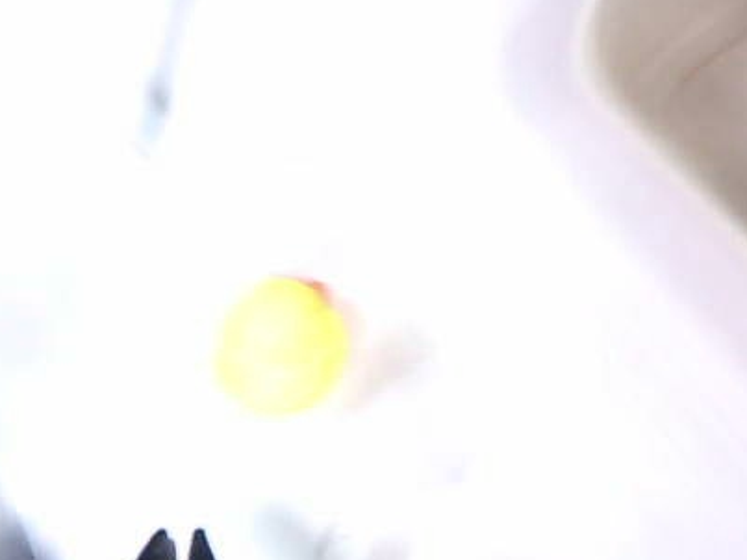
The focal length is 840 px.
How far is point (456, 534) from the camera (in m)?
0.27
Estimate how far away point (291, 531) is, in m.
0.29
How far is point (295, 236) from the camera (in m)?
0.32
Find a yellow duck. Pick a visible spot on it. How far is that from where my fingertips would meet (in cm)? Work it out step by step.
Where the fingertips would meet: pixel (185, 540), depth ~ 9.6 cm
Yellow duck: pixel (284, 347), depth ~ 29.4 cm
Forward = object depth - fingertip depth = 29.4 - 9.6 = 19.8 cm
Right of the fingertips ~ 1.6 cm
Down from the fingertips ~ 1.0 cm
Total distance = sqrt(forward**2 + right**2 + down**2) = sqrt(19.8**2 + 1.6**2 + 1.0**2) = 19.9 cm
